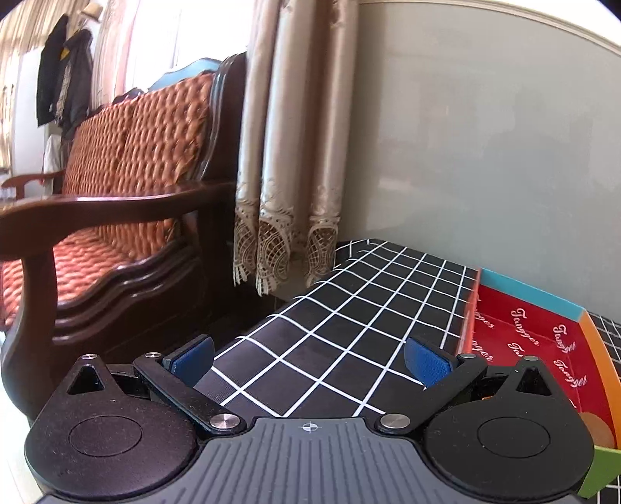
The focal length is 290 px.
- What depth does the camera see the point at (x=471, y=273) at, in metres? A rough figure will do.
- It's 0.45 metres away.
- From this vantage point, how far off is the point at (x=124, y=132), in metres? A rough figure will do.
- Looks like 0.81 metres.
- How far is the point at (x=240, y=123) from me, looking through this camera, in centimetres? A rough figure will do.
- About 59 centimetres.
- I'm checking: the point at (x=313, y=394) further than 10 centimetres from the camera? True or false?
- True.
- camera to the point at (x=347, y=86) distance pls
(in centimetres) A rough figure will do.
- I'd say 47 centimetres.
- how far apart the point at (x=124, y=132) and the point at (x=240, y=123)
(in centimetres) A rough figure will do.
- Around 59 centimetres.
